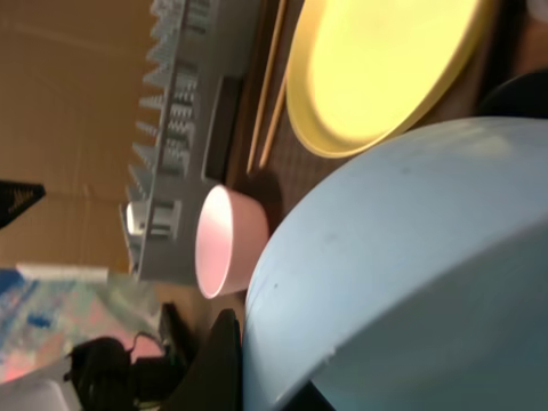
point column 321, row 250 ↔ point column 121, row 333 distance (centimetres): 115
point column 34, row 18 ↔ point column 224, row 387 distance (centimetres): 104
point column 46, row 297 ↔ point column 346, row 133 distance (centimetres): 100
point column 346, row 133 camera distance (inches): 11
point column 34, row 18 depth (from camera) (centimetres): 81
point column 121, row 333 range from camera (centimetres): 106
